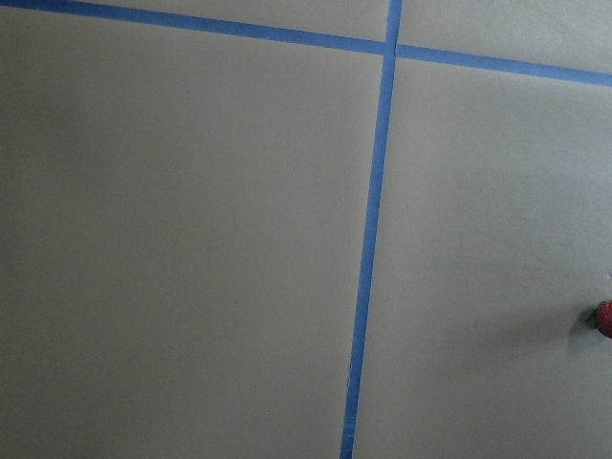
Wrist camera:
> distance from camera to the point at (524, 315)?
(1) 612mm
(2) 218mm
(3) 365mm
(3)
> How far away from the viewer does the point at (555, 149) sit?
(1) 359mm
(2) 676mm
(1)
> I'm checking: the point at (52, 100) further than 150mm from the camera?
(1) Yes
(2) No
(1)
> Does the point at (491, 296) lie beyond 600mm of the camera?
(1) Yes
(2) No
(2)
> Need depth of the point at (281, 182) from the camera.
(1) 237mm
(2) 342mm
(2)
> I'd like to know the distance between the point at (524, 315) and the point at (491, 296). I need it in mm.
33mm.
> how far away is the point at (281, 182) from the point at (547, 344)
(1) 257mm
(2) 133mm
(1)
